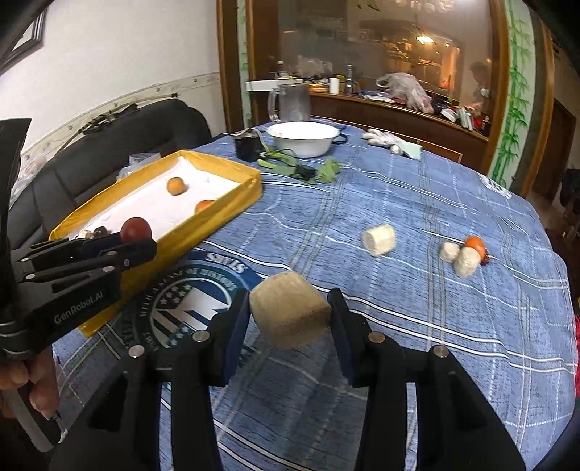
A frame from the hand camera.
which farther pixel 209,73 or pixel 390,91	pixel 209,73
pixel 346,270 observed depth	22.5 centimetres
pixel 393,119 depth	72.7 centimetres
